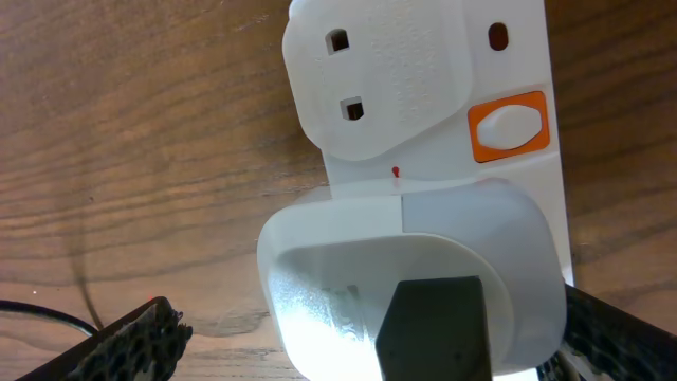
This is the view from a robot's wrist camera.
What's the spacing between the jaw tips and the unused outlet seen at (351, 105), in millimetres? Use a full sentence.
The unused outlet seen at (351, 105) sits 59 mm from the gripper's fingertips.

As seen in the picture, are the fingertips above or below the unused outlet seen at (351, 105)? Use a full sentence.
In the picture, the fingertips are below the unused outlet seen at (351, 105).

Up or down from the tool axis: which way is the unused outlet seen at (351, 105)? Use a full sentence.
For pointing at the unused outlet seen at (351, 105), the required vertical shift in the gripper frame is up.

